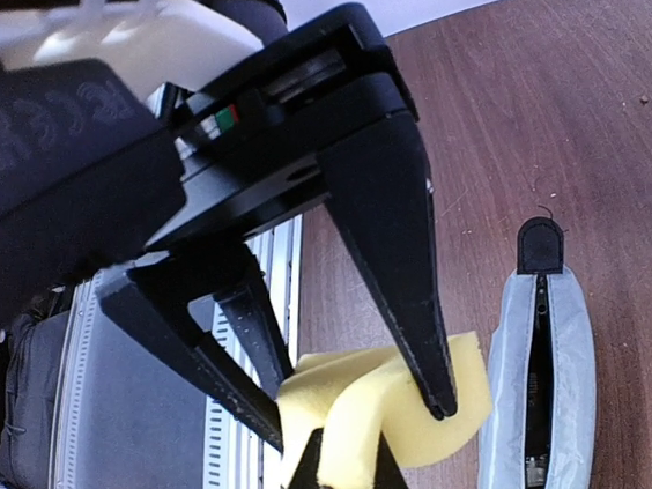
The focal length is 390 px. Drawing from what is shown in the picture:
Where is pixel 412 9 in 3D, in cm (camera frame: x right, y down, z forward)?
(13.8, -38.3, 55.2)

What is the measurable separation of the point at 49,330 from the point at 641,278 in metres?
1.061

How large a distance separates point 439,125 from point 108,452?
26.21 inches

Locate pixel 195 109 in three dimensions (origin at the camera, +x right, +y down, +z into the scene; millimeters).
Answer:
(-30, -31, 83)

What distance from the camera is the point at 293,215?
136mm

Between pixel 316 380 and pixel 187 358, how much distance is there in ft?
0.128

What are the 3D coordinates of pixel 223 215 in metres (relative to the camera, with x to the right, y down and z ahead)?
(-0.025, -0.007, 0.093)

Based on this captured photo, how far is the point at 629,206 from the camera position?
0.963ft

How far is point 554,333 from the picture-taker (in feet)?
0.702

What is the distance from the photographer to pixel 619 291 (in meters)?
0.273

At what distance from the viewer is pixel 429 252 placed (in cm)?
7.9

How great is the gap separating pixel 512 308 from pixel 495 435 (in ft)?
0.266

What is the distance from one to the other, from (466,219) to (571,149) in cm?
14.0

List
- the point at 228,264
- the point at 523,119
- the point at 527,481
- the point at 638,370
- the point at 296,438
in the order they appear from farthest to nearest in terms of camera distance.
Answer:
the point at 523,119
the point at 638,370
the point at 527,481
the point at 228,264
the point at 296,438

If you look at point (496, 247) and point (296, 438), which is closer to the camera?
point (296, 438)

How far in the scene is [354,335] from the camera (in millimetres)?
387

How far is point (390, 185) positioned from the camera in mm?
75

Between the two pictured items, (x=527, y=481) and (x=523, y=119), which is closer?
(x=527, y=481)

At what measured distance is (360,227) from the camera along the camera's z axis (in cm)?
7.9

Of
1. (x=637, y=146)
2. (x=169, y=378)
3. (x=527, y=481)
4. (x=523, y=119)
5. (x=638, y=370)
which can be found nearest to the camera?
(x=527, y=481)

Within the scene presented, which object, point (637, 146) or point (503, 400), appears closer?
point (503, 400)

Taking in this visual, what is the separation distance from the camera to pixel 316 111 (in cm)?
7.5

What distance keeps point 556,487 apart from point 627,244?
22.9cm
